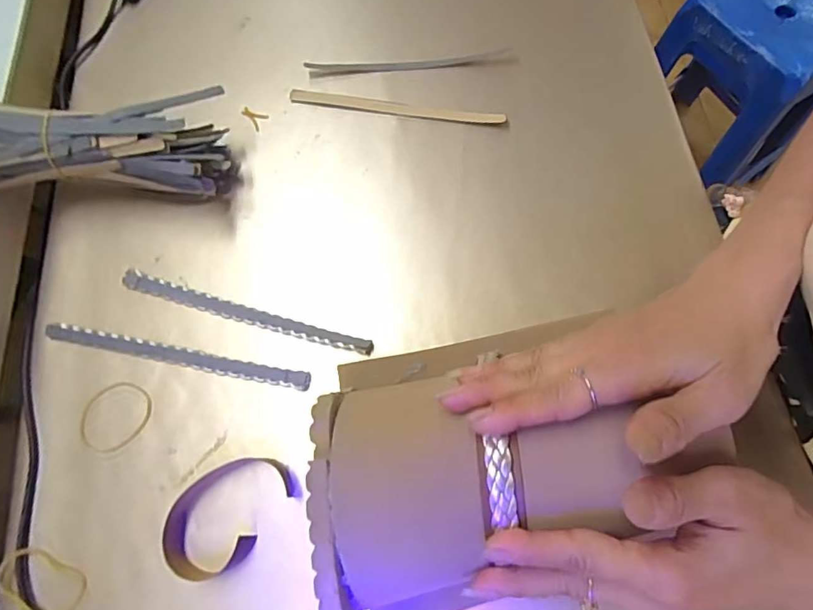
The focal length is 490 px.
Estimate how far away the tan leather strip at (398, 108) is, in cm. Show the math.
Endpoints: (289, 95), (507, 123)
Actual size ≈ 19.3 cm
Size in the image = √((507 − 289)² + (123 − 95)²) = 220 px
Depth = focal length × actual size ÷ size in the image = 490 × 19.3 ÷ 220 = 43.0 cm
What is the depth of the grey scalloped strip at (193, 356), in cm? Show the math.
Endpoints: (45, 331), (310, 383)
Actual size ≈ 19.4 cm
Size in the image = √((310 − 45)² + (383 − 331)²) = 270 px
Depth = focal length × actual size ÷ size in the image = 490 × 19.4 ÷ 270 = 35.2 cm
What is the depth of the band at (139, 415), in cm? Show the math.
Endpoints: (116, 381), (115, 454)
Actual size ≈ 5.0 cm
Size in the image = √((116 − 115)² + (454 − 381)²) = 73 px
Depth = focal length × actual size ÷ size in the image = 490 × 5.0 ÷ 73 = 33.6 cm
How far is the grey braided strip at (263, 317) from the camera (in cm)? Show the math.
Endpoints: (122, 277), (372, 352)
Actual size ≈ 19.3 cm
Size in the image = √((372 − 122)² + (352 − 277)²) = 261 px
Depth = focal length × actual size ÷ size in the image = 490 × 19.3 ÷ 261 = 36.2 cm
